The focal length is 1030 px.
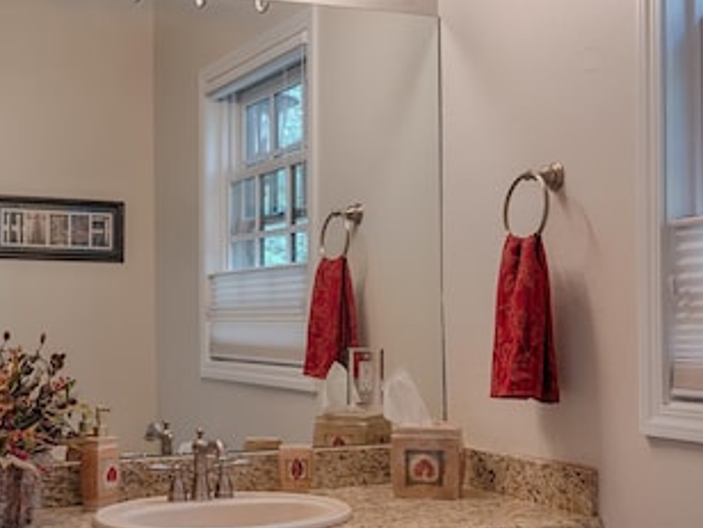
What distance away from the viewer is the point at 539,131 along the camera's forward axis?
2384 mm

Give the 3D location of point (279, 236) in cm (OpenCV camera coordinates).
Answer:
(-18, -7, 259)

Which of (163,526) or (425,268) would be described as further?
(425,268)

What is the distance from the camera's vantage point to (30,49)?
2287 mm

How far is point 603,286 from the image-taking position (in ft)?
7.19

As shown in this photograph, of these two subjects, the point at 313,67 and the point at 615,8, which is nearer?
the point at 615,8

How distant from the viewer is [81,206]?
7.70 ft

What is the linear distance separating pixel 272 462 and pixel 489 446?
0.52 meters

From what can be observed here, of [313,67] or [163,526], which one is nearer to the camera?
[163,526]

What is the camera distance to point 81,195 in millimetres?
2349

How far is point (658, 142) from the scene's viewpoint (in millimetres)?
2051

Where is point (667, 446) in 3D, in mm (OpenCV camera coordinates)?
(596, 349, 2027)

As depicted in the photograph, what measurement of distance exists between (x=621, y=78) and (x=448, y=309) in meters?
0.76

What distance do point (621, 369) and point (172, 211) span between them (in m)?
1.07

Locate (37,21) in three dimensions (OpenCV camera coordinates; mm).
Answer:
(-706, -545, 2294)

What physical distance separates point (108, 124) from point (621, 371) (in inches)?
49.4

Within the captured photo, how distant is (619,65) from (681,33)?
0.13m

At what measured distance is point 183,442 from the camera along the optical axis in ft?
7.90

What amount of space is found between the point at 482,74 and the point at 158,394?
1.10 meters

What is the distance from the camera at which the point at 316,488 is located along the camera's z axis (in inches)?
99.4

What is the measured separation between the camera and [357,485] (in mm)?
2578
